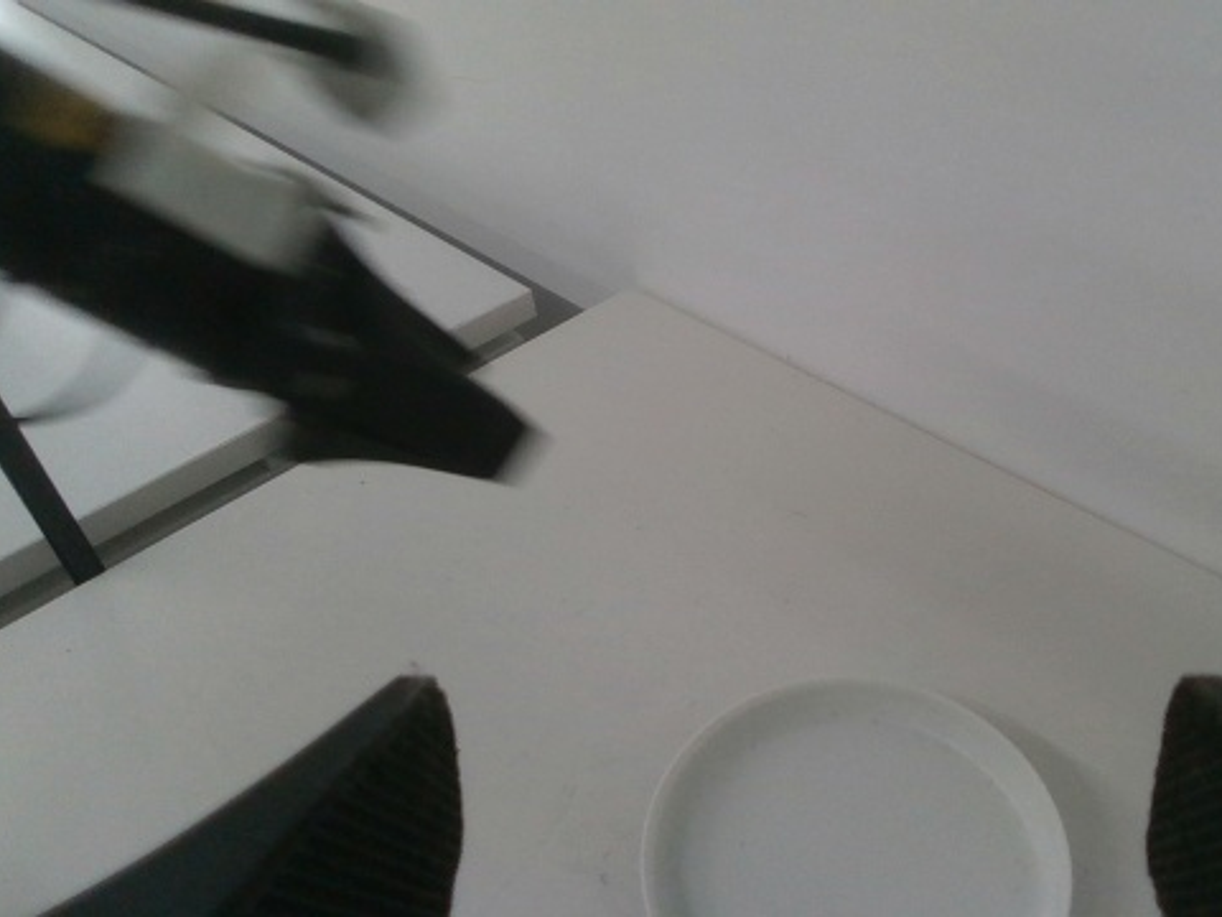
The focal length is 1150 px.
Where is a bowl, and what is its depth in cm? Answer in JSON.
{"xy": [854, 813], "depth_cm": 54.0}
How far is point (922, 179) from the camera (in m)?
0.644
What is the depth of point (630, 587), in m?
0.654
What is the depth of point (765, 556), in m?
0.668
